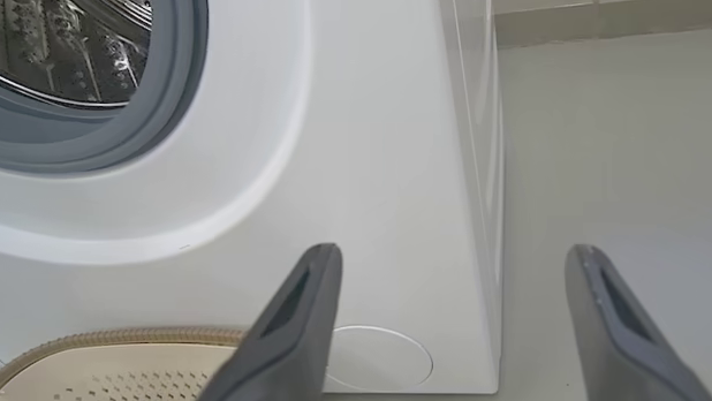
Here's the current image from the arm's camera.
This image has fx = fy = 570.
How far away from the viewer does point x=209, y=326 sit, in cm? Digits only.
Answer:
50.6
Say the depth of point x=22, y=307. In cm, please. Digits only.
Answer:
54.1
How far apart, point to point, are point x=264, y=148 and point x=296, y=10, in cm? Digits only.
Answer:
10.1
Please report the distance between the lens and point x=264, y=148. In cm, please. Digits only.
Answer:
37.9
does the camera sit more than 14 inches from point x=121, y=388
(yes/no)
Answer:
Yes
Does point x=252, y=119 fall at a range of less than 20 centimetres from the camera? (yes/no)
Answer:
No
